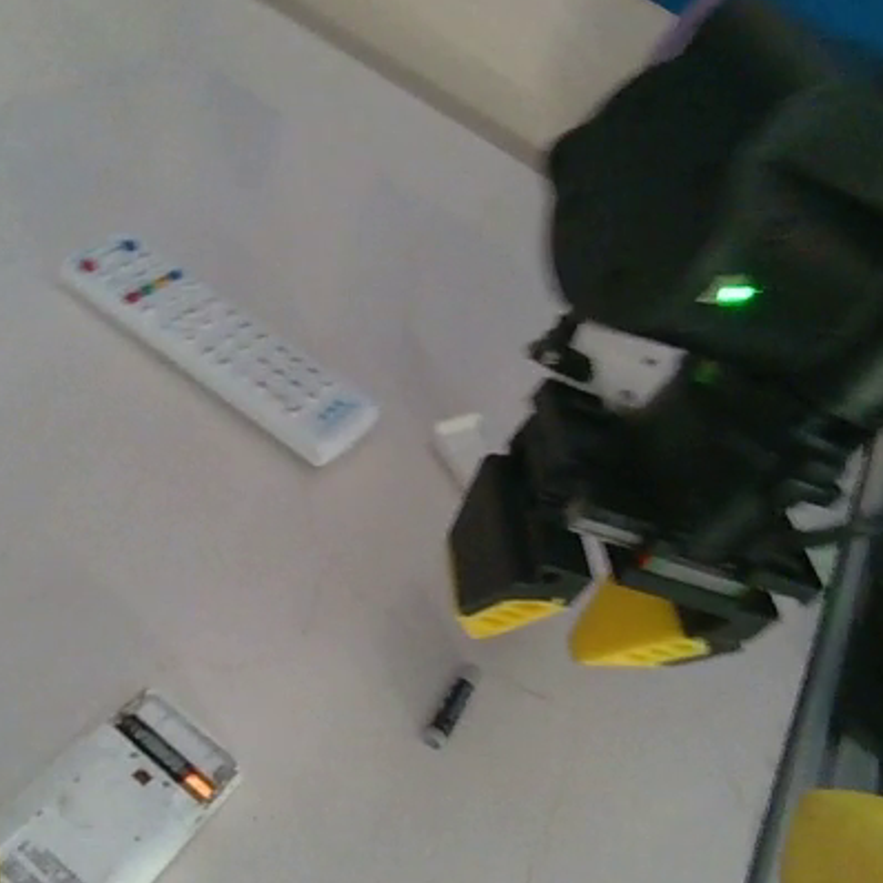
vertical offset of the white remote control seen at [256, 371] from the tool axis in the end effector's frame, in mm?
53 millimeters down
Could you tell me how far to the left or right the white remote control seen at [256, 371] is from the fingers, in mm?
63 millimeters to the left
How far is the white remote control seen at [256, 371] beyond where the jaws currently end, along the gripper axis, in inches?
14.0 inches
